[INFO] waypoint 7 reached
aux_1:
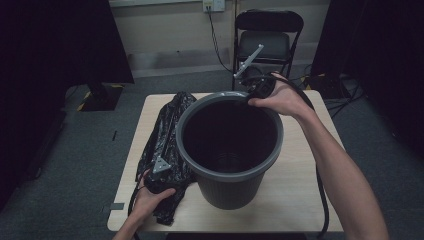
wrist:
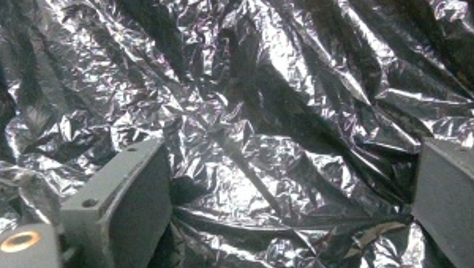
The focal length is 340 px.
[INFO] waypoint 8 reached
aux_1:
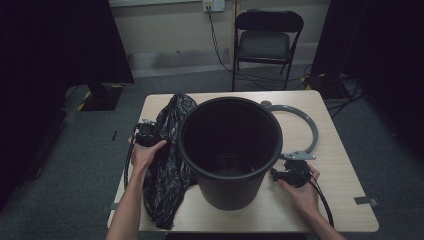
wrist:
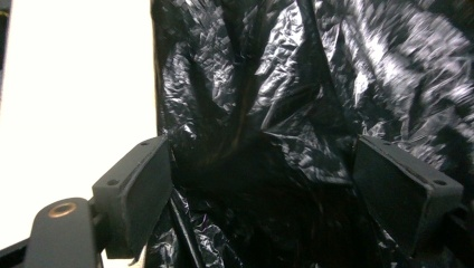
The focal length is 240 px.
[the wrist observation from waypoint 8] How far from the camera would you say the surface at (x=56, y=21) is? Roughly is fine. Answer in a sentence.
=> From the lens, the surface at (x=56, y=21) is about 6 inches away.
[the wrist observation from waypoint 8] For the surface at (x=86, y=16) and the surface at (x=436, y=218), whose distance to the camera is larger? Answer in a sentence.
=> Looking at the surface at (x=86, y=16) and the surface at (x=436, y=218), the one further back is the surface at (x=86, y=16).
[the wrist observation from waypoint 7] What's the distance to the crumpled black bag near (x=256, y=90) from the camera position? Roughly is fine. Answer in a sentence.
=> The range from the camera to the crumpled black bag near (x=256, y=90) is 5 inches.
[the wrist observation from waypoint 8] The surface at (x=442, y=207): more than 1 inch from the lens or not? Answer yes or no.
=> Yes
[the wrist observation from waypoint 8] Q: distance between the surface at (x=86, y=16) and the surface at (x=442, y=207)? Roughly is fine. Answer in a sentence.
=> In the real scene, the surface at (x=86, y=16) and the surface at (x=442, y=207) are separated by 8 inches, point to point.
